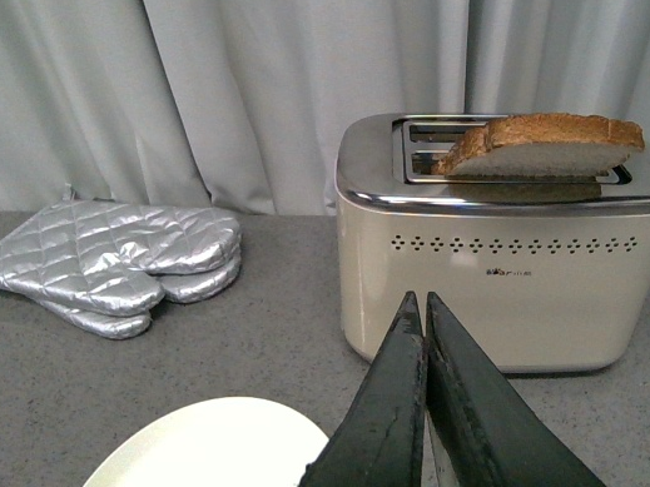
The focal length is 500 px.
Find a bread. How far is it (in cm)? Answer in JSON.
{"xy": [536, 143], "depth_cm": 26.3}
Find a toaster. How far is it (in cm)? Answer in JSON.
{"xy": [542, 264], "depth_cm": 34.8}
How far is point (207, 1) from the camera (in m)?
0.504
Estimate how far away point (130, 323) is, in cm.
45.6
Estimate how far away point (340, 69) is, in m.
0.527
